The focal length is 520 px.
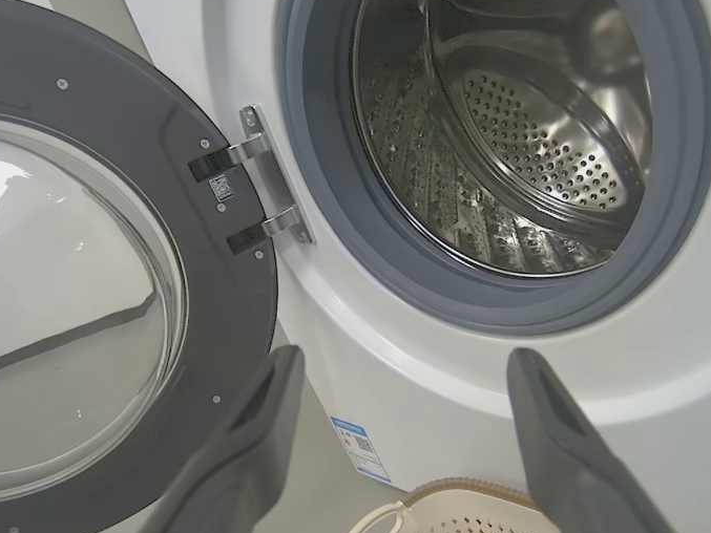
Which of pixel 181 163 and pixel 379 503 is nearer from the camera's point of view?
pixel 181 163

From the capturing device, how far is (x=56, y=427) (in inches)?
17.62

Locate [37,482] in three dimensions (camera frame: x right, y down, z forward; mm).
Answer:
(-268, 182, 442)

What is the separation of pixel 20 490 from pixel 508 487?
16.83 inches

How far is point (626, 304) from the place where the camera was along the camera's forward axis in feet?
1.092

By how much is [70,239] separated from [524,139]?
1.680ft

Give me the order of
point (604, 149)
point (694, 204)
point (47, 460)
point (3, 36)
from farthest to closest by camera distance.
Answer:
point (604, 149) > point (47, 460) > point (3, 36) > point (694, 204)

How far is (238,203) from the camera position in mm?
471

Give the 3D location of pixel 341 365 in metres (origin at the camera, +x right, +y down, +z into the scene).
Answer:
(-0.015, 0.111, 0.574)

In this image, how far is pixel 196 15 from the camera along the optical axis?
0.427m

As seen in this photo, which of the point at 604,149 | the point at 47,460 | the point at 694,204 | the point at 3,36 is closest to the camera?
the point at 694,204

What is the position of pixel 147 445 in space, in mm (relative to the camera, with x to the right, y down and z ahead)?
(-187, 162, 472)

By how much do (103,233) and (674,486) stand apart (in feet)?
1.556

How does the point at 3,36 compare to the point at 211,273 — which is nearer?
the point at 3,36

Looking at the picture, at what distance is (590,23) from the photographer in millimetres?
531

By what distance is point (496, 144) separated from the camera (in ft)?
2.181

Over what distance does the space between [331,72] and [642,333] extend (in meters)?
0.317

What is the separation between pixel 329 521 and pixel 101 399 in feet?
1.181

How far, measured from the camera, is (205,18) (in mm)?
428

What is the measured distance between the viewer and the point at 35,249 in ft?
1.347

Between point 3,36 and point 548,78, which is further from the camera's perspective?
point 548,78

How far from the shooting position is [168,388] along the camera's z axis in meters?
0.468

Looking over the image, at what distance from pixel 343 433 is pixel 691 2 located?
1.918 ft
